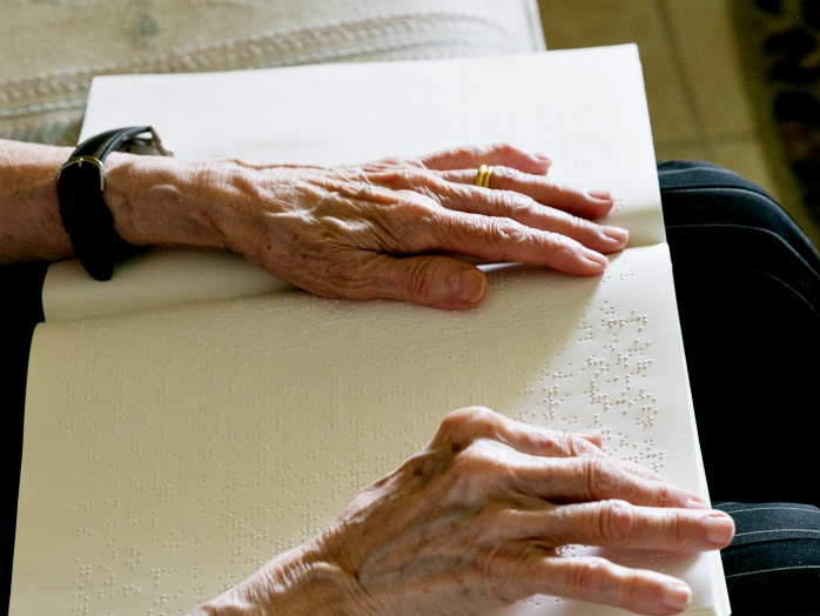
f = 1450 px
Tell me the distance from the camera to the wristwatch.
That's 0.580 m.
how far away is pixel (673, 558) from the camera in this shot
Somewhere near 0.502 m.
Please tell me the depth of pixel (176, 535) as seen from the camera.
It's about 0.527 m away.
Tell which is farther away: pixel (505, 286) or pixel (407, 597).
Pixel (505, 286) is the farther one.
